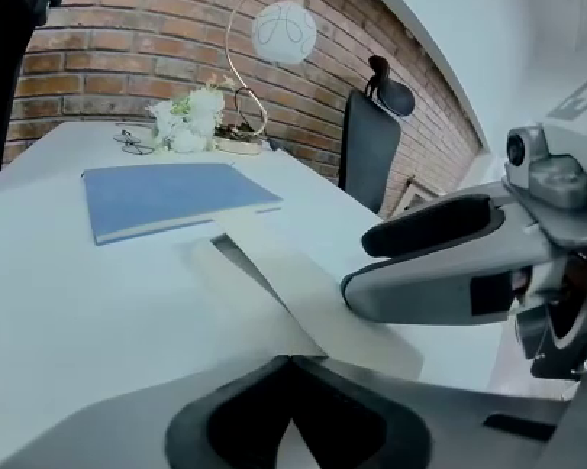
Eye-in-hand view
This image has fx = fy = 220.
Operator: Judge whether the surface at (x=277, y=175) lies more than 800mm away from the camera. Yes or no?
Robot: no
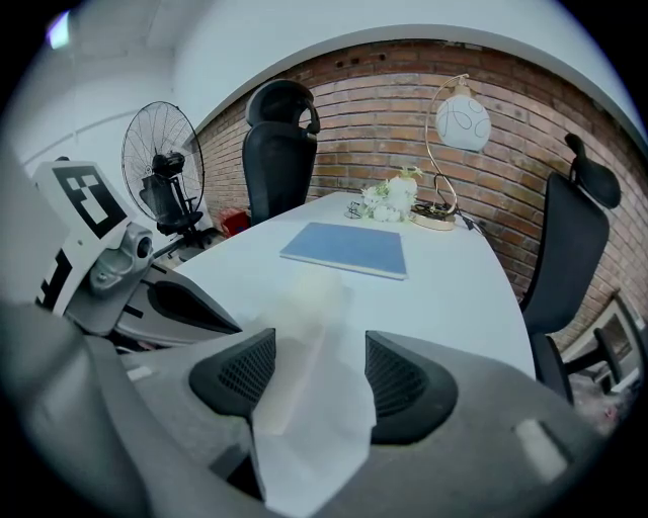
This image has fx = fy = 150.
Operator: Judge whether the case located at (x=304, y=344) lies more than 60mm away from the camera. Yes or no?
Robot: yes
